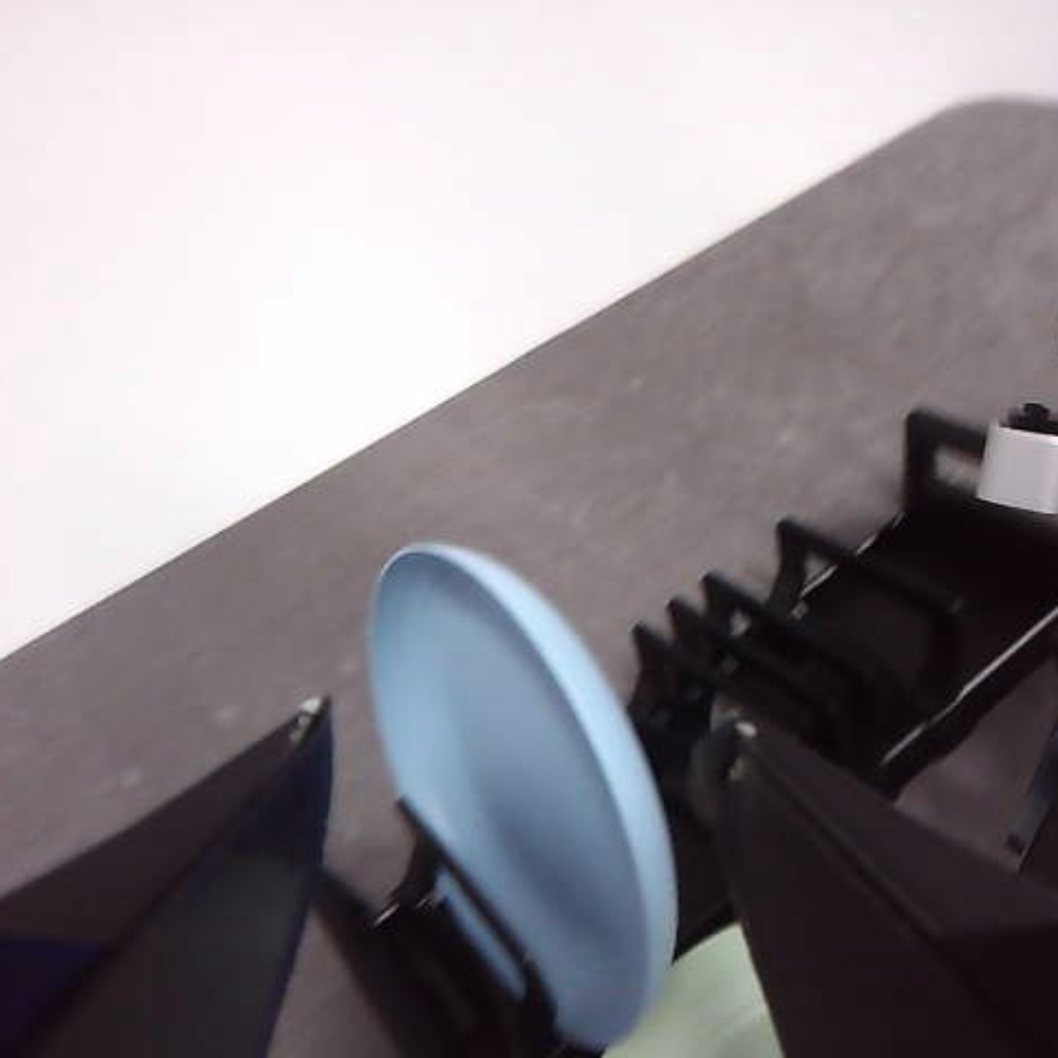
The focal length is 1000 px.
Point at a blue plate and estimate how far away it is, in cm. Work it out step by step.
Pixel: (516, 759)
Edge pixels: (389, 566), (663, 974)
Size in the image = √((663 - 389)² + (974 - 566)²) = 491 px
True size ≈ 18.8 cm
Distance = focal length · true size / size in the image = 1000 · 18.8 / 491 = 38.3 cm
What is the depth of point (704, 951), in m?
0.420
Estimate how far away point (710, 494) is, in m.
0.668
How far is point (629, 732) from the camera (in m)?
0.327
